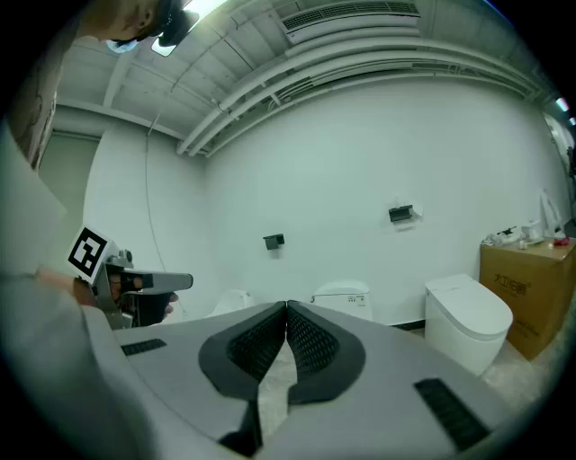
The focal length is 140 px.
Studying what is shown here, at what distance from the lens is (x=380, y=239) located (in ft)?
3.230

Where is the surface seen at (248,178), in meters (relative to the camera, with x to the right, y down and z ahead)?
(-0.467, -0.646, 1.548)

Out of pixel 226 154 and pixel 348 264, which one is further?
pixel 226 154

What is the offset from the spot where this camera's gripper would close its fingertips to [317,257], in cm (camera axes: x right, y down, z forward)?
(27.9, 18.4, 110.7)

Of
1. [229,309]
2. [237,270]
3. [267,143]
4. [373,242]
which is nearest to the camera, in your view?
[373,242]

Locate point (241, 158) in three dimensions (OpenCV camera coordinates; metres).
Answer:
(-0.601, -0.961, 1.609)

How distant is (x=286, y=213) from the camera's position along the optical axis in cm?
134.0

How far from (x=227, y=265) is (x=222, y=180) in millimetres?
1197

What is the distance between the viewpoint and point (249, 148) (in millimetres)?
1556

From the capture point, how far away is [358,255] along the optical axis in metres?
1.060

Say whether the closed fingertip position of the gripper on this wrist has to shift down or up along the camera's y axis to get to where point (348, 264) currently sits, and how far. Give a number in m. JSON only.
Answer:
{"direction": "down", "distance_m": 0.231}

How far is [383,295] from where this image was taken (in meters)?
0.956

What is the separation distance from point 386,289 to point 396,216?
611mm

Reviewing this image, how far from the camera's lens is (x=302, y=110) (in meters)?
1.244

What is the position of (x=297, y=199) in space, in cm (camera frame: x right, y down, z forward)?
(9.6, -31.6, 128.9)

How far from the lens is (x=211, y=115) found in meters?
1.166

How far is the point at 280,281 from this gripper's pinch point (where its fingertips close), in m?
1.356

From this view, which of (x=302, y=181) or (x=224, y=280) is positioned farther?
(x=224, y=280)

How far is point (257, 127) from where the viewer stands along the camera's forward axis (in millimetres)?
1509

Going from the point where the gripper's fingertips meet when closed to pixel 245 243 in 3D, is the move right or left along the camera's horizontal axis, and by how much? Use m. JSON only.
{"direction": "left", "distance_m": 0.494}

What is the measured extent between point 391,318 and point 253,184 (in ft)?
6.474

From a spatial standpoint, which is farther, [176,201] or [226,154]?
[226,154]

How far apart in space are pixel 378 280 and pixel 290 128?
5.830 ft

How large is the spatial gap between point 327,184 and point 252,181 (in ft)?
2.851

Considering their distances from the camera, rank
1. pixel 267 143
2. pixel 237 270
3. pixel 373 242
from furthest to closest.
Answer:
pixel 237 270 > pixel 267 143 > pixel 373 242

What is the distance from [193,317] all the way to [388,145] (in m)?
2.784

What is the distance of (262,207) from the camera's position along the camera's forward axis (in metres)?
1.464
